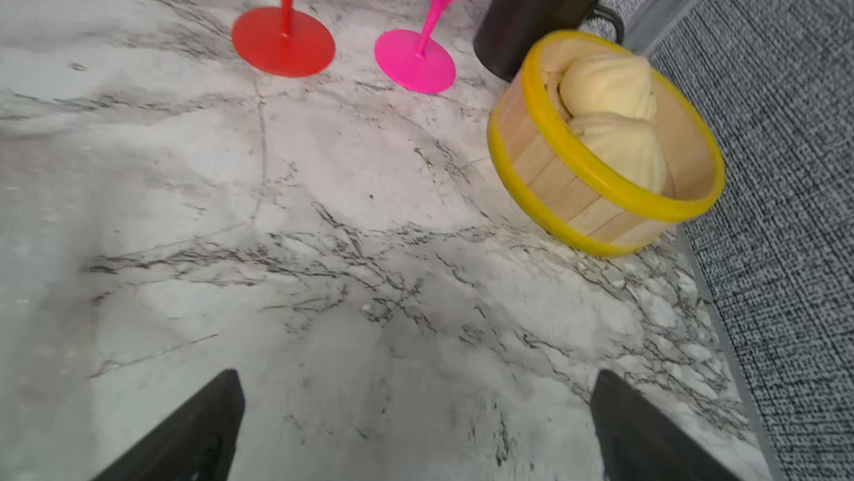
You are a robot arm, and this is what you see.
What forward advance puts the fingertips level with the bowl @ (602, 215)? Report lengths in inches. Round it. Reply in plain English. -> The fingertips would come level with the bowl after a forward move of 6 inches.
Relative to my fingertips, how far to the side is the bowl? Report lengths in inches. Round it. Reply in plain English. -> Lining my fingers up with the bowl takes a sideways move of 5 inches to the right.
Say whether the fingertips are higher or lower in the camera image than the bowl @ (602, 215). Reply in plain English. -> The fingertips are lower in the camera image.
